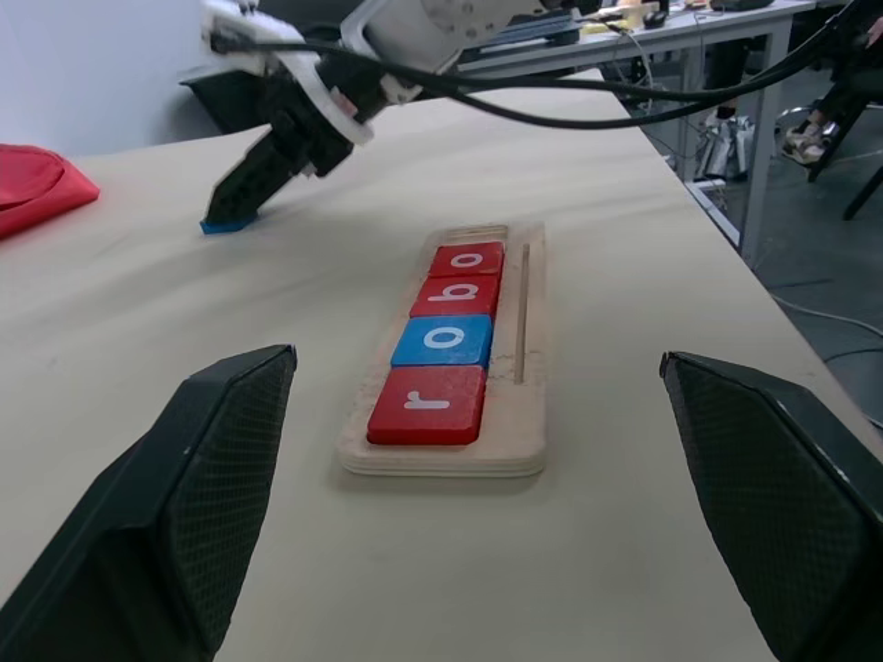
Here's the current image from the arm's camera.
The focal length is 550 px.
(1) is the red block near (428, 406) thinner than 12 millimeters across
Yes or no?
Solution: no
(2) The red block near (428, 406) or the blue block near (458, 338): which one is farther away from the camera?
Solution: the blue block
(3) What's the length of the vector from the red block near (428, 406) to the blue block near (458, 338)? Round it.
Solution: 0.03 meters
